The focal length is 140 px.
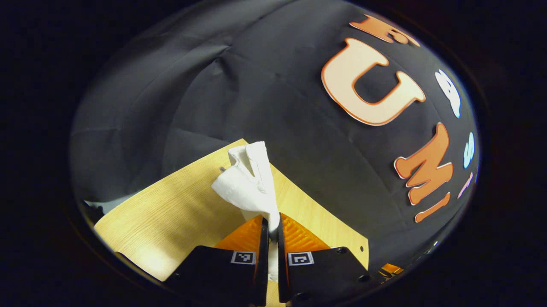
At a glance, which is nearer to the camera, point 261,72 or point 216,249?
point 216,249

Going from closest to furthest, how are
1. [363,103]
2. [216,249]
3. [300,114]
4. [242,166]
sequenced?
[216,249], [242,166], [363,103], [300,114]

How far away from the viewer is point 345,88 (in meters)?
0.33

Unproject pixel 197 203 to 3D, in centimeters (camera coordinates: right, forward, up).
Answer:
(-18.3, 27.7, -13.0)

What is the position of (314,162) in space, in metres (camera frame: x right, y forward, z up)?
(0.169, 0.537, -0.031)

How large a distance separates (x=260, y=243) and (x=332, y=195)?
0.58 metres

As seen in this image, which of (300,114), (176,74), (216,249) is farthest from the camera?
(300,114)

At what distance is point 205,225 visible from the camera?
24.5 centimetres

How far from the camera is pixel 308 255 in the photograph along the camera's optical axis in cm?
5.8

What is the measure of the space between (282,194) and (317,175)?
17.7cm

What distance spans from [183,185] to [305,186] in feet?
1.66

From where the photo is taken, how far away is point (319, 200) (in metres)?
0.62

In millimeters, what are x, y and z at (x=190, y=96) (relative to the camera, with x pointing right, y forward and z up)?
(-280, 361, 231)

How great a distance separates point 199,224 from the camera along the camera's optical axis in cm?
23.8

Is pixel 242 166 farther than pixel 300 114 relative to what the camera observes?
No

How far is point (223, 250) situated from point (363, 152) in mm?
516

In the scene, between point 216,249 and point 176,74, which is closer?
point 216,249

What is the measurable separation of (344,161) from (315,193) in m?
0.23

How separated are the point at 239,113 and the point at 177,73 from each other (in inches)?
12.08

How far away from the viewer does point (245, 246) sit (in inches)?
2.91

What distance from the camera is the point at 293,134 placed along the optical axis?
1.689 feet

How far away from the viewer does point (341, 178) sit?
511mm

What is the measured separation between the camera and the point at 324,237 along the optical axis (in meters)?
0.45
